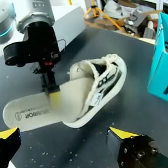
Operator: I want to know how far the insole at [33, 113] is from the camera. Answer in inches.
Robot: 8.0in
Operator: Could you check which is nearer to the camera, the surface at [130, 131] or the surface at [1, 140]?
Robot: The surface at [1, 140]
Operator: What's the distance to the surface at [151, 130] from the camera position? Answer in inches.
Robot: 10.2in
Operator: Which is further into the scene, the surface at [160, 112] or the surface at [133, 47]?
Robot: The surface at [133, 47]
Operator: Compute the depth of the surface at [17, 92] in camera coordinates. Answer in inches.
Robot: 16.0in
Operator: Where along the depth axis is the surface at [112, 109], counting from the camera? Answer in inches.
Robot: 12.4in
Operator: Give me the direct distance from the insole at [33, 113] to the surface at [1, 140]. Answer in inches.
Robot: 5.7in
Operator: how far the surface at [160, 112] from the surface at [130, 131]
Answer in inches.
Robot: 4.3in
